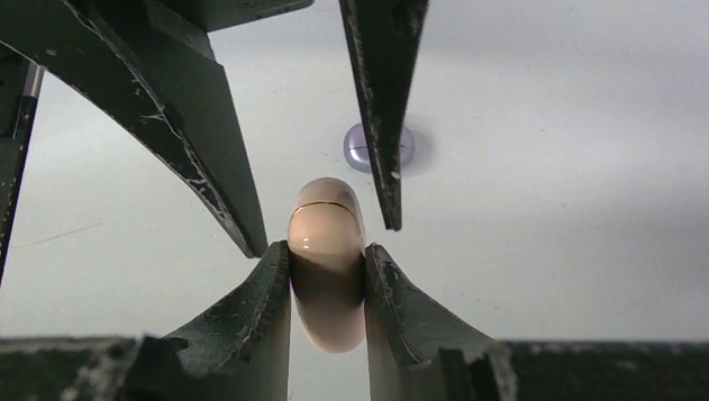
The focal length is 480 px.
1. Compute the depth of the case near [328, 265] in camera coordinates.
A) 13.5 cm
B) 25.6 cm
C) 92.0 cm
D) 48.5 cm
A) 13.5 cm
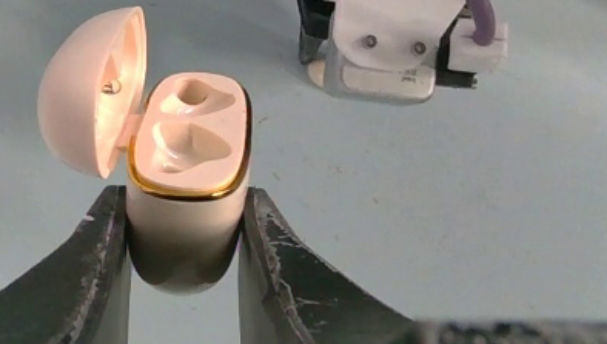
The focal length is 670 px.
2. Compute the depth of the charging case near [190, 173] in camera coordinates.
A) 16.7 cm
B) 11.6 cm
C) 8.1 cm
B) 11.6 cm
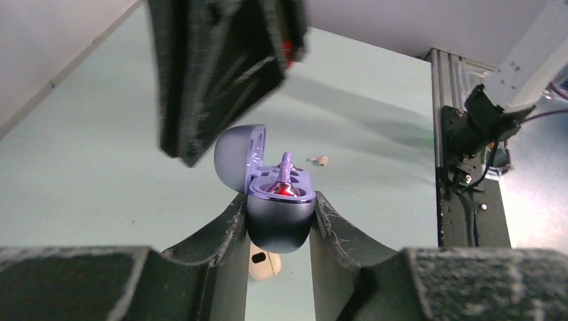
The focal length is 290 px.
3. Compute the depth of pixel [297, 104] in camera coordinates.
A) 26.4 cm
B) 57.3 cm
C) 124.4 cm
B) 57.3 cm
